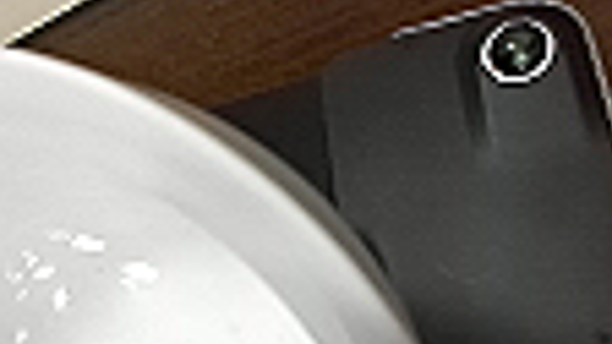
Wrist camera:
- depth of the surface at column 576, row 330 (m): 0.35
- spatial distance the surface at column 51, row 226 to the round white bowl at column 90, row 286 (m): 0.02
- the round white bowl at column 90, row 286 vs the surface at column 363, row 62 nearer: round white bowl at column 90, row 286
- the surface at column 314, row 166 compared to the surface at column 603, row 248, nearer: surface at column 603, row 248
